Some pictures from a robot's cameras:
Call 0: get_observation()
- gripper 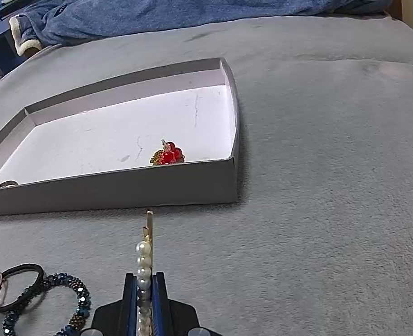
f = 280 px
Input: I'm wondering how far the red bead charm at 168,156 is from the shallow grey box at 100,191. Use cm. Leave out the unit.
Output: 5.6
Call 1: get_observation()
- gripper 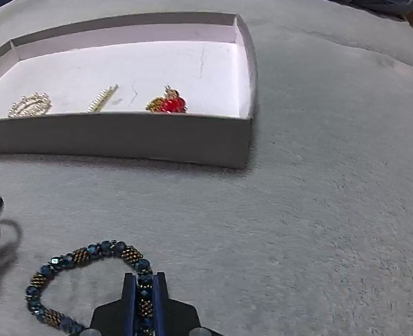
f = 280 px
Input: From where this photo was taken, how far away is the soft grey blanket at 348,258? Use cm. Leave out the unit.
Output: 12.7
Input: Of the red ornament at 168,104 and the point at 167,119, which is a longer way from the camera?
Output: red ornament at 168,104
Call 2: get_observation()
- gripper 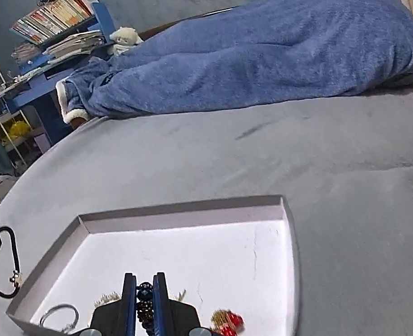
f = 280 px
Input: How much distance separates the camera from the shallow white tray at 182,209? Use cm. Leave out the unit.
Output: 34.0
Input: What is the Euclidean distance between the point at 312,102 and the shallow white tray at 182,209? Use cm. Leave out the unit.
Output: 56.2
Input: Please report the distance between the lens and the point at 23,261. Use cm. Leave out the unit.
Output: 35.8
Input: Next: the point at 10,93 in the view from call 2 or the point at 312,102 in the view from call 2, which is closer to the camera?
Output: point at 312,102 in the view from call 2
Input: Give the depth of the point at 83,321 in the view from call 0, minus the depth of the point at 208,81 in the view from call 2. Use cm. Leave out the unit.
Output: -77.4
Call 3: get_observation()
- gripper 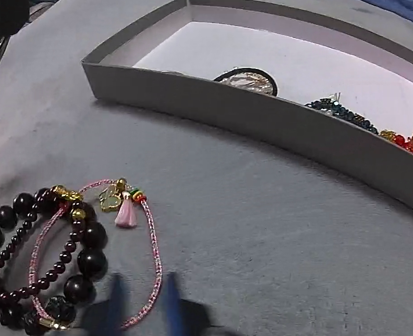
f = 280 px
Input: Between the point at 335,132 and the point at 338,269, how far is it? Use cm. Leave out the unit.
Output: 6.9
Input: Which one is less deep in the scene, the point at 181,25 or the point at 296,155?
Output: point at 296,155
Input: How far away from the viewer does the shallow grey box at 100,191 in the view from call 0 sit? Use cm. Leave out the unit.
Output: 18.0
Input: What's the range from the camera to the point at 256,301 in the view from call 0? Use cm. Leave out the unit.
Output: 12.9
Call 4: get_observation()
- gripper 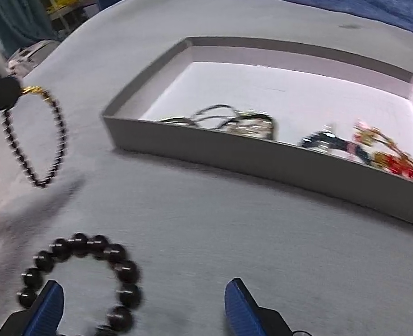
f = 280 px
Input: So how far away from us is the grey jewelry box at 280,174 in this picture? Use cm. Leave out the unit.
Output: 18.7
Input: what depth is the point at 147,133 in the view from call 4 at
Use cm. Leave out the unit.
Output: 21.0
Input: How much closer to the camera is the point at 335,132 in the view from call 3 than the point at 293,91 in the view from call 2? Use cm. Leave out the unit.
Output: 67.4
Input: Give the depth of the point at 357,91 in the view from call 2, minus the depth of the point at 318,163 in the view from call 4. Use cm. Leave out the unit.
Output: 54.7
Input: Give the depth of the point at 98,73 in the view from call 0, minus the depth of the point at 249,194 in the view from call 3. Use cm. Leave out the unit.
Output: 35.6
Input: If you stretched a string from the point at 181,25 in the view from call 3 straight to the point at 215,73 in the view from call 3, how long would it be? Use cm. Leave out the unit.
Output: 12.0
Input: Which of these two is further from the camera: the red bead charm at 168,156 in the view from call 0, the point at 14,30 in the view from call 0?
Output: point at 14,30 in the view from call 0
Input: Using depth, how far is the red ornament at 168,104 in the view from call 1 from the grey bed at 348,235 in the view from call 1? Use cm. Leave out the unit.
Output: 13.0
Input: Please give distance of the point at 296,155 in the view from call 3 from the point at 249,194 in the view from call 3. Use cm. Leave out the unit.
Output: 4.3
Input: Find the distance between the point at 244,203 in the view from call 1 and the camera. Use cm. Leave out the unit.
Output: 14.8
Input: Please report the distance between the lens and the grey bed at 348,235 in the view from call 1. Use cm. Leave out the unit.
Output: 13.6
